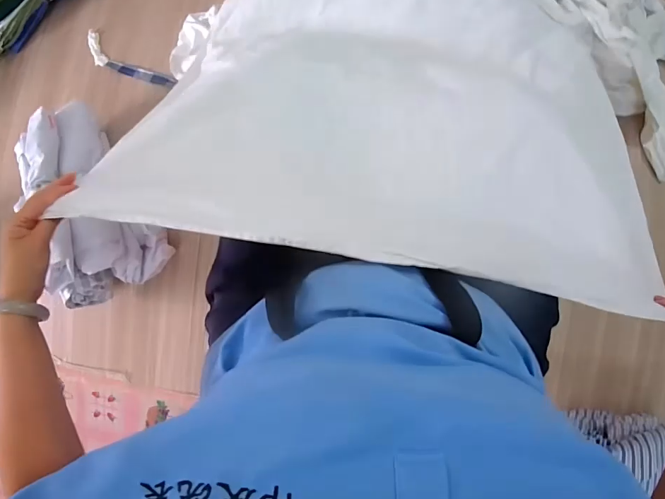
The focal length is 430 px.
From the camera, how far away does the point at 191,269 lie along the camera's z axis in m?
0.853

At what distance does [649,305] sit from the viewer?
43.3cm

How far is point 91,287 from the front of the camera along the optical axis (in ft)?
2.453

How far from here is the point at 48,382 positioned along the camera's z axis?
0.337 m

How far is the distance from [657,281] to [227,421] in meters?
0.563

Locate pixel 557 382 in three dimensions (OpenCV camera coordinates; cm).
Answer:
(49.4, 27.1, 81.7)

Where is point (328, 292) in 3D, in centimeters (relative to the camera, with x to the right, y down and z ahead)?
(-0.4, 3.5, 35.3)

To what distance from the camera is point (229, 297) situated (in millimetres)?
487

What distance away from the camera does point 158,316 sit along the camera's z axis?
85.5 cm

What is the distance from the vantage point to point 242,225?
0.387 meters

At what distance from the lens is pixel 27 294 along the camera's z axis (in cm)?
34.8

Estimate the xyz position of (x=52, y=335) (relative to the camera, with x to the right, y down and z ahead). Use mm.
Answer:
(-662, 185, 855)

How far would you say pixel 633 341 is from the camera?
80.0 cm

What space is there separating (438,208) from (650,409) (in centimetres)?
87.6

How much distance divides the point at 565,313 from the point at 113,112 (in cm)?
105.3

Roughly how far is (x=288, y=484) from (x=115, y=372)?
0.843 metres

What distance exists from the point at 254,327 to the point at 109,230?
52.2 cm
